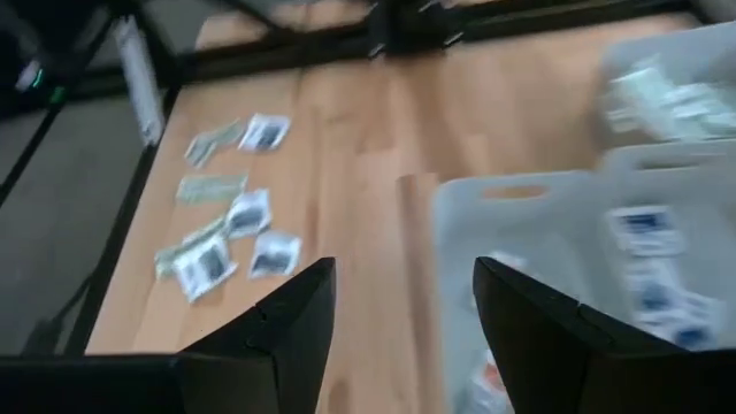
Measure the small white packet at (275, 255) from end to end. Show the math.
Real size ≈ 4.6 cm
Opposite edges: (273, 273), (279, 231)
Apparent size = √((279 - 273)² + (273 - 231)²) = 42 px
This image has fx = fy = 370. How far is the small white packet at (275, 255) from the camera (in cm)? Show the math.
Depth = focal length · real size / apparent size = 370 · 4.6 / 42 = 40.5 cm
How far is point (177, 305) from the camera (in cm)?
36.8
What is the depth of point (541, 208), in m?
0.329
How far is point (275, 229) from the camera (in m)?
0.404
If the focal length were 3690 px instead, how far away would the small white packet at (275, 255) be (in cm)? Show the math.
Depth = focal length · real size / apparent size = 3690 · 4.6 / 42 = 404.1 cm
